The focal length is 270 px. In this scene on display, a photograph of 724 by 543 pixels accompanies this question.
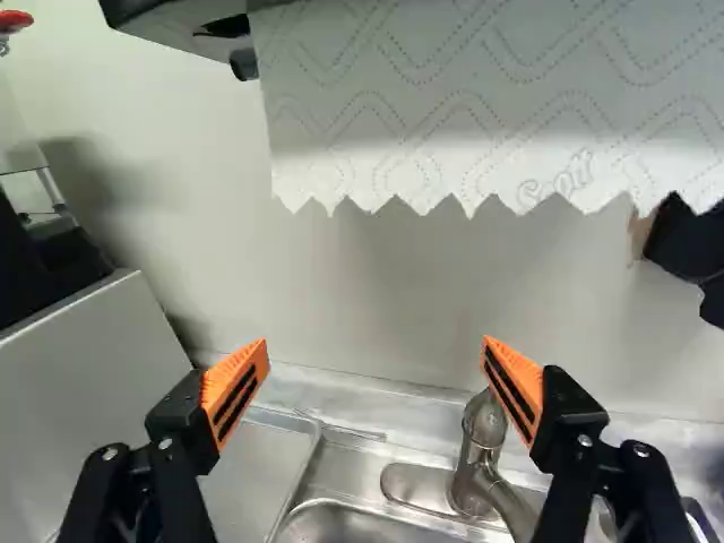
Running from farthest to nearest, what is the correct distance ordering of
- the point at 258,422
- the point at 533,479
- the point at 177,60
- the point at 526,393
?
the point at 258,422, the point at 533,479, the point at 177,60, the point at 526,393

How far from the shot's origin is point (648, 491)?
0.084m

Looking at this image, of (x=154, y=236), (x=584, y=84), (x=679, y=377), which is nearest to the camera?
(x=584, y=84)

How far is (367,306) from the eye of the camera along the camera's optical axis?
1.310 feet

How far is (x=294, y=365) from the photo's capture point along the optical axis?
1.654 ft

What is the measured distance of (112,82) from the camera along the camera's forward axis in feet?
1.072

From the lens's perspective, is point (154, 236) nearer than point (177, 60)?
No

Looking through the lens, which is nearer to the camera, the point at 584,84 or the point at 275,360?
the point at 584,84

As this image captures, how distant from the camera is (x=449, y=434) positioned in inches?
17.48

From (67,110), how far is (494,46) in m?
0.566

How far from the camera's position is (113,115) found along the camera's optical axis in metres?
0.350

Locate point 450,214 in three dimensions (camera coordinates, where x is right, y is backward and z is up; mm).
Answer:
(89, -308, 78)

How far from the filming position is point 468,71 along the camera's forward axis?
4.09 inches

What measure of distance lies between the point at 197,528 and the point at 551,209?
1.140 ft

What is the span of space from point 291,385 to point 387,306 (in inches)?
9.97

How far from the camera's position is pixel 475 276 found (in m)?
0.336

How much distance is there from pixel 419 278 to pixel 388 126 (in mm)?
253

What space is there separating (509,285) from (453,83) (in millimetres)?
275

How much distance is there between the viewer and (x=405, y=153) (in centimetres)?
11.9

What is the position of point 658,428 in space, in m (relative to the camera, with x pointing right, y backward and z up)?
(0.392, -0.355, -0.198)

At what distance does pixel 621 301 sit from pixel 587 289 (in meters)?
0.041

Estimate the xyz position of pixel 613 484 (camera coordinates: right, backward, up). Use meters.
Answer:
(0.094, -0.102, -0.079)

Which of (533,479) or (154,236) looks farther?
(154,236)
